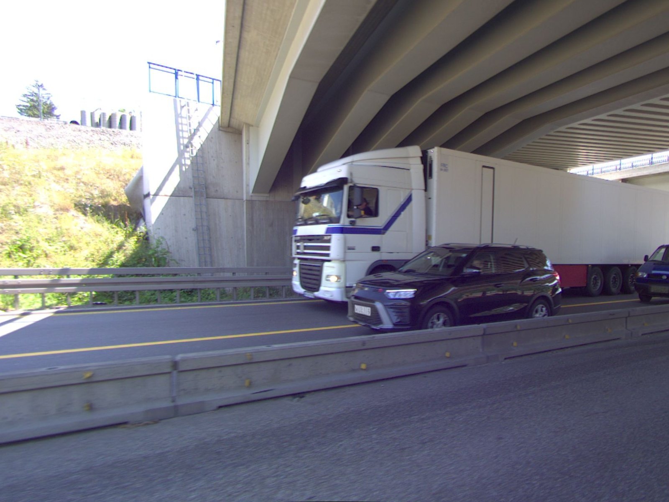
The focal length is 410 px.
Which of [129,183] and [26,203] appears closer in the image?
[26,203]

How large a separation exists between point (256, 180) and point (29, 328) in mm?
9884

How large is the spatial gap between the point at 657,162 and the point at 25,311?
36.4m

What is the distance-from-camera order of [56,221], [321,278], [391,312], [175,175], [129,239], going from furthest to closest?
[175,175], [129,239], [56,221], [321,278], [391,312]

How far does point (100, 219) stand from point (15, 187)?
2.68m

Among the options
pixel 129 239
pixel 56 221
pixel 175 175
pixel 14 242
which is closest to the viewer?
pixel 14 242

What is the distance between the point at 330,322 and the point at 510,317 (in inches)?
131

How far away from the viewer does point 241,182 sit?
56.7 ft

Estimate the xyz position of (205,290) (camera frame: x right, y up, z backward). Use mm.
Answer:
(-4251, -1236, -13566)

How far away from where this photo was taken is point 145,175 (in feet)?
51.5

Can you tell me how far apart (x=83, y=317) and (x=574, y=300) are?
1292 cm

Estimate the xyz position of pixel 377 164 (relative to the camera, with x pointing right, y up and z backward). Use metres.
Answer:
(1.06, 2.03, -10.02)

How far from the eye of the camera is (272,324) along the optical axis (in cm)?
785

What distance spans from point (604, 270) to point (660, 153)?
21712mm

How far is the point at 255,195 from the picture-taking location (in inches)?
682

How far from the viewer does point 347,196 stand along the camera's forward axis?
11.9 metres

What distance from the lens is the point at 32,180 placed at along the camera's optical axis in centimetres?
1528

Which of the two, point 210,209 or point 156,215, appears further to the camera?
point 210,209

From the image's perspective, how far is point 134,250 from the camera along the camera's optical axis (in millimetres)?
14180

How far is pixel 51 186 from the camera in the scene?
50.6ft

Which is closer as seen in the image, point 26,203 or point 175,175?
point 26,203

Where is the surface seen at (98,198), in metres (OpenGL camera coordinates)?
(-9.15, 1.95, -16.10)

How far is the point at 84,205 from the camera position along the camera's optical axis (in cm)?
1544
